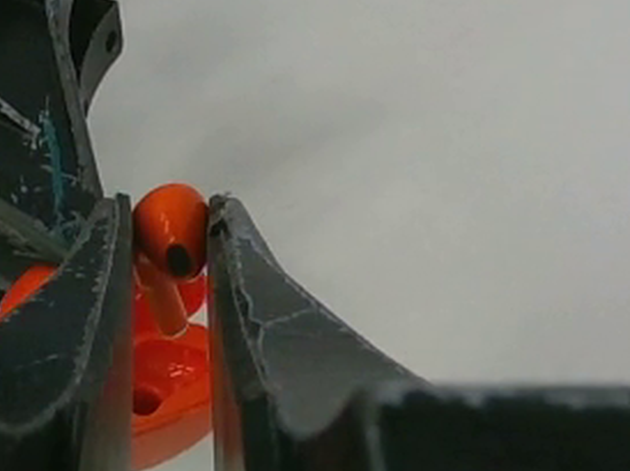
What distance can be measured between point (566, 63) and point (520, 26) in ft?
0.102

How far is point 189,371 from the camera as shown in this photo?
0.191m

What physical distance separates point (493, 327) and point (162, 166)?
0.152 meters

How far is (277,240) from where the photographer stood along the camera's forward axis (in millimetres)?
379

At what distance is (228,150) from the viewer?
1.326 feet

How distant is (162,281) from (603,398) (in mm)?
110

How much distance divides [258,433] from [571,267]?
0.337 metres

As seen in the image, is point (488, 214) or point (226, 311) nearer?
point (226, 311)

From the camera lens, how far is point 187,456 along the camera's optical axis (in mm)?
325

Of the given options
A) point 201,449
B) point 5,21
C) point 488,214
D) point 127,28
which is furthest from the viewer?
point 127,28

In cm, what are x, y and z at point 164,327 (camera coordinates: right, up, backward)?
(-2.6, -1.6, -15.5)

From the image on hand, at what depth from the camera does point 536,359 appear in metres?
0.360

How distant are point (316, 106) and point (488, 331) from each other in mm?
130

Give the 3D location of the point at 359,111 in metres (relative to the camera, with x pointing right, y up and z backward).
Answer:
(0.020, 0.058, -0.423)

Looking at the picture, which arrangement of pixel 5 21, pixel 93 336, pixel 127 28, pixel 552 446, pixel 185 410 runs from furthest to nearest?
pixel 127 28, pixel 5 21, pixel 185 410, pixel 93 336, pixel 552 446

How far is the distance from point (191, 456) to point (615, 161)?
22.8 centimetres

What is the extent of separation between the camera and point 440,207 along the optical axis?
1.300 feet

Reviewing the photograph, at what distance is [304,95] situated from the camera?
426mm

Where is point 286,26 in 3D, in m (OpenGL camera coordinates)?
(-0.015, 0.107, -0.452)

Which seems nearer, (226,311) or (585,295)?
(226,311)

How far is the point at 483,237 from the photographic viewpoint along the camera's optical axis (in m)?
0.389

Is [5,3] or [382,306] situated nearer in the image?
[5,3]

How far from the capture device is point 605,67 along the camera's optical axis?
1.486 feet
